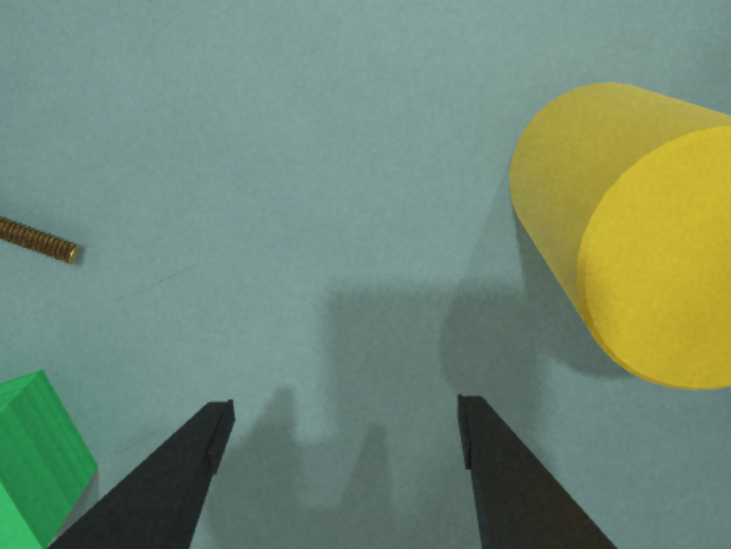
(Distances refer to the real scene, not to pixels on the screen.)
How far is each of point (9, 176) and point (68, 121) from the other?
0.074ft

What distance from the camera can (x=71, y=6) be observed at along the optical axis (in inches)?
6.57

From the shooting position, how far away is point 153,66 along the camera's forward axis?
0.562ft

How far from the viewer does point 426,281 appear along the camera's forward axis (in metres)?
0.190

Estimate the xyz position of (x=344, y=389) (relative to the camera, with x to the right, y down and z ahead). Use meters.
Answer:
(-0.006, 0.033, 0.202)

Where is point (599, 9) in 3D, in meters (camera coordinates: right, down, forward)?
(0.056, -0.064, 0.163)

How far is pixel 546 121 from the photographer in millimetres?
160

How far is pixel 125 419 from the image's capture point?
0.208m

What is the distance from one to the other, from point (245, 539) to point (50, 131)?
0.134 meters

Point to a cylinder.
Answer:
(686, 232)

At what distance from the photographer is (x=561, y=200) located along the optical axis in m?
0.128

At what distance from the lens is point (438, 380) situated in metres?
0.201

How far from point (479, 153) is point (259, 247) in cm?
6.3

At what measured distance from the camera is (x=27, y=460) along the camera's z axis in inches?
7.31
